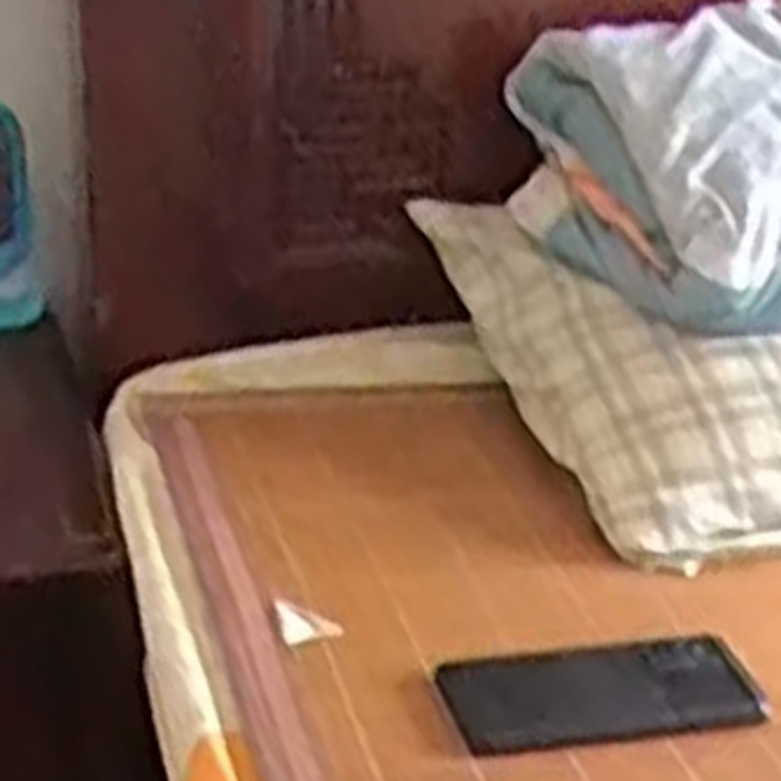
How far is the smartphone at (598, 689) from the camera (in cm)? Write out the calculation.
Edge pixels: (447, 710), (750, 676)
Physical span across the line of sight: about 15.9 cm
Apparent span = sqrt((750 - 447)^2 + (710 - 676)^2) = 305 px
Focal length: about 1780 px
Distance = focal length * physical span / apparent span = 1780 * 15.9 / 305 = 92.8 cm
